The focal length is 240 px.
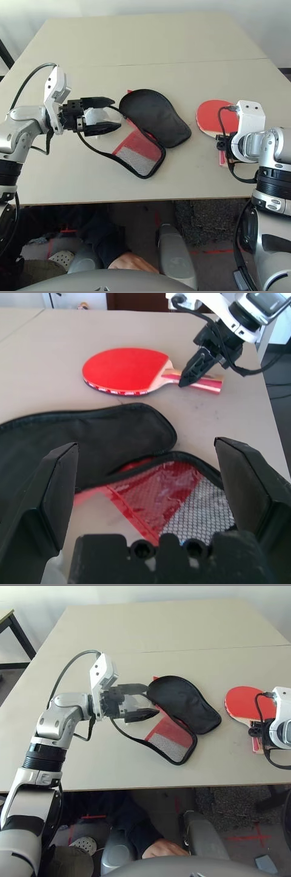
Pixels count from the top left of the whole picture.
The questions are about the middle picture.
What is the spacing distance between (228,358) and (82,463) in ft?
0.904

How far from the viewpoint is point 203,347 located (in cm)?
39.2

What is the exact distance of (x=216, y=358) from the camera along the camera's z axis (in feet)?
1.285

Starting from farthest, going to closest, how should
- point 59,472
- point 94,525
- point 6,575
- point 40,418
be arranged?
point 40,418, point 94,525, point 59,472, point 6,575

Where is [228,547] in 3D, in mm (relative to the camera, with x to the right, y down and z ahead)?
(21, 27, 61)

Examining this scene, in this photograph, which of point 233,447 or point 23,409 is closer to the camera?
point 233,447

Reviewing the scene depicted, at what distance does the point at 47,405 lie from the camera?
0.380 meters

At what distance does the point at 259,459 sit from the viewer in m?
0.097

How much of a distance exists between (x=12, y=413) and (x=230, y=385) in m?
0.377

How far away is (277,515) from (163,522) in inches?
6.68

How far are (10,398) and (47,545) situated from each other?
377mm

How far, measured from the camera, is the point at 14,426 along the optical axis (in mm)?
334

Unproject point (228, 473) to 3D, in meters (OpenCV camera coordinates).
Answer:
(0.037, 0.016, 0.110)

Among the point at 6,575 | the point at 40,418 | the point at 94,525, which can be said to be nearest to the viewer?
the point at 6,575

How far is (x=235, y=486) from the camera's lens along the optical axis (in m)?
0.103

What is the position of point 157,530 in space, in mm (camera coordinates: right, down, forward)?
(12, 87, 227)

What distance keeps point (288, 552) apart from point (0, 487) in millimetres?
283

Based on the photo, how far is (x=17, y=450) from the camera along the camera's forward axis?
1.001ft

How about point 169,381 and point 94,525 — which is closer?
point 94,525

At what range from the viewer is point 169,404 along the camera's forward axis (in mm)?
396

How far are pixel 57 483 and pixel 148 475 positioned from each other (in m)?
0.193

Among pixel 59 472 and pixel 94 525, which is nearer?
pixel 59 472

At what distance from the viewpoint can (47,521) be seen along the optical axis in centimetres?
7.9
